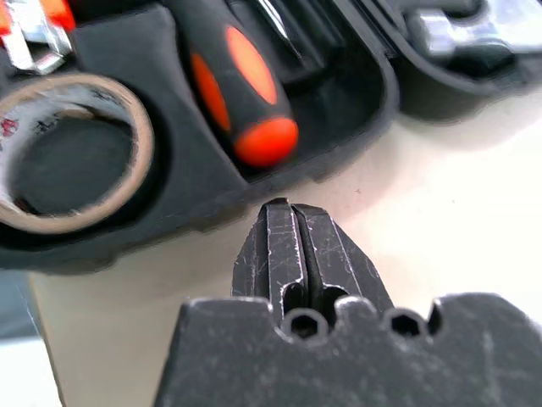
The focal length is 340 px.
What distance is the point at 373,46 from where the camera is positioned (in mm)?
119

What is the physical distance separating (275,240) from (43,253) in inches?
2.62

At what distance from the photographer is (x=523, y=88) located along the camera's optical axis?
0.425ft

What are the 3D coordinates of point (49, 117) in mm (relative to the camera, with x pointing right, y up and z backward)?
(-74, 29, -114)

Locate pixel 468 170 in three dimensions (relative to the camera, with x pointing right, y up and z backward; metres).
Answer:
(0.079, 0.012, -0.130)

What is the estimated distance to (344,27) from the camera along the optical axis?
126 mm

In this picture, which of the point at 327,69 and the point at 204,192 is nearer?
the point at 204,192

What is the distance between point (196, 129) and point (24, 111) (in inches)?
2.22

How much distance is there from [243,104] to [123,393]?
9.8 centimetres

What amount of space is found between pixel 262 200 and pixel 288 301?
0.04 metres

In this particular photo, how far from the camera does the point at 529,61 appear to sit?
13.2 cm

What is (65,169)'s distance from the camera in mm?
112

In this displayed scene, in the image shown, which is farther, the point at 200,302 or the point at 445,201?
the point at 445,201

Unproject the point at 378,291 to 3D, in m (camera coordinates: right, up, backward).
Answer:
(0.021, -0.017, -0.063)

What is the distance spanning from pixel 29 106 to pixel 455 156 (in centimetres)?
15.5

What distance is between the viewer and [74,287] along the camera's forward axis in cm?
10.9

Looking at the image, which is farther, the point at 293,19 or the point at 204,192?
the point at 293,19

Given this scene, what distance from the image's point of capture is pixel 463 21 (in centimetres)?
13.6

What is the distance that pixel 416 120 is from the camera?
0.14m

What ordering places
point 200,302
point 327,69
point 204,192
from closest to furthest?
point 200,302
point 204,192
point 327,69

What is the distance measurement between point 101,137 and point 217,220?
0.05 meters

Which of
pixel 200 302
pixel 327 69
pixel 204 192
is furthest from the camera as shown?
pixel 327 69

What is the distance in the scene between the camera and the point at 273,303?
0.198ft
